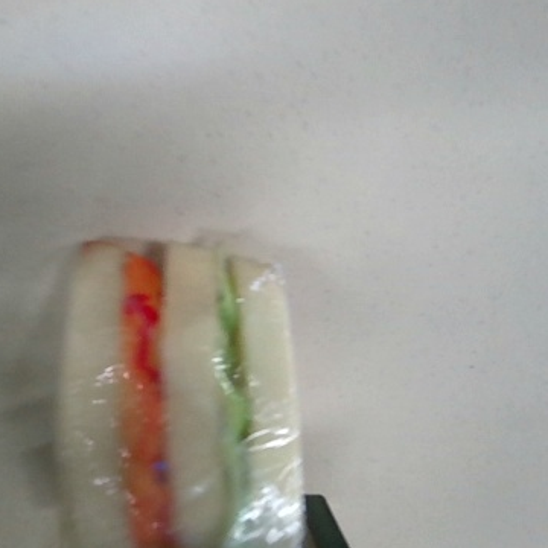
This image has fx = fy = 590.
Tell me whether the spot @ (431, 174) is above or below the gripper axis in the wrist view, and how far. A rough figure will do.
For the arm to point straight at the spot @ (431, 174), its up/down shift in the gripper's own frame is 90 mm up.

Give the up/down error between the gripper's forward axis and the sandwich @ (177, 449), measured in the wrist camera view. A rough figure will do.
In the end effector frame, the vertical misalignment between the approach axis and the sandwich @ (177, 449) is 34 mm up.

What depth would a depth sensor at the camera report for the spot @ (431, 174)? A rough figure will do.
The spot @ (431, 174) lies at roughly 144 mm from the camera.

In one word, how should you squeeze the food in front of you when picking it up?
Gently

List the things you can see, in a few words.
wrapped sandwich, pale surface, dark tip

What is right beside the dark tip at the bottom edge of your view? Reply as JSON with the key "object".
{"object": "sandwich"}

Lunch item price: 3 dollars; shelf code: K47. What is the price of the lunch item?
3 dollars

